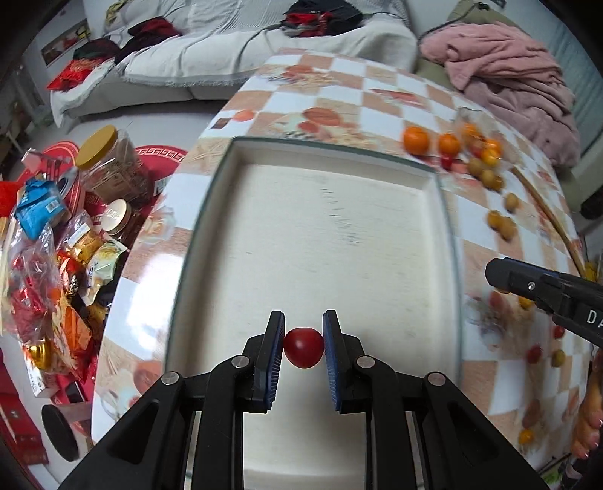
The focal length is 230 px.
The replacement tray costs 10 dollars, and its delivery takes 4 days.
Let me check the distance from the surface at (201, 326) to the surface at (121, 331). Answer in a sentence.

They're about 3.5 inches apart.

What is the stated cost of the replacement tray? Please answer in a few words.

10 dollars

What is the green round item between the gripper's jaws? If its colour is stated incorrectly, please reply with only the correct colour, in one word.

Red

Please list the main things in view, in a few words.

Gripper, tray, small fruits, tablecloth, sofa, snack packets

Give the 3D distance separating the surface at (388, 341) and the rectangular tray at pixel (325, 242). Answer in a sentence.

They're about 3.8 inches apart.

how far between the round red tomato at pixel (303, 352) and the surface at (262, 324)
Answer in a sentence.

I'd say 2.6 inches.

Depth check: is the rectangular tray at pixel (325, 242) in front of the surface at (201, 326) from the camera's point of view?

No.

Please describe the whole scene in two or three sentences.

A black two-jawed gripper is positioned with a small round red item between its tips, above a white rectangular tray on a table with a patterned cloth. Small red, orange and yellow fruits lie to the right of the tray, and colourful packets and jars are gathered to the left. A sofa with a light cover and some dark and red clothing stands in the background.

